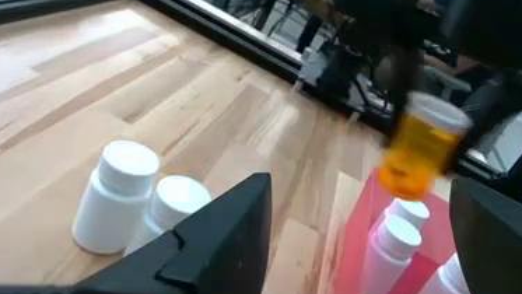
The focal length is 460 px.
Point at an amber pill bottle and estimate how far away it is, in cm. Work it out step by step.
Position in the image: (419, 146)
Edges: (395, 196), (443, 101)
Size in the image = √((443 - 395)² + (196 - 101)²) = 106 px
Real size ≈ 7.3 cm
Depth = focal length · real size / size in the image = 460 · 7.3 / 106 = 31.7 cm
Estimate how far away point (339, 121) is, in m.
0.73
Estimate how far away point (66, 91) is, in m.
0.44
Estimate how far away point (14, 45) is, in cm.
46.3
